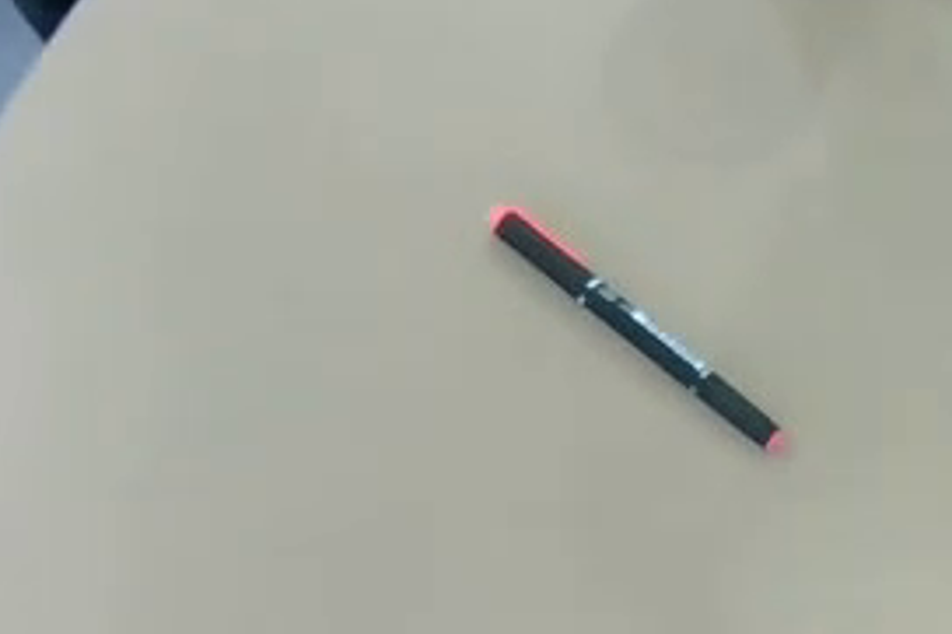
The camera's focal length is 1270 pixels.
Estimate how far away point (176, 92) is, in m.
0.496
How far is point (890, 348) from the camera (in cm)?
45.4
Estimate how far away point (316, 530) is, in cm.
44.1
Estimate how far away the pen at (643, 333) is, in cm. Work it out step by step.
Actual size ≈ 13.7 cm
Endpoints: (495, 211), (783, 450)
Size in pixels = √((783 - 495)² + (450 - 211)²) = 374 px
Distance = focal length · actual size / size in pixels = 1270 · 13.7 / 374 = 46.5 cm
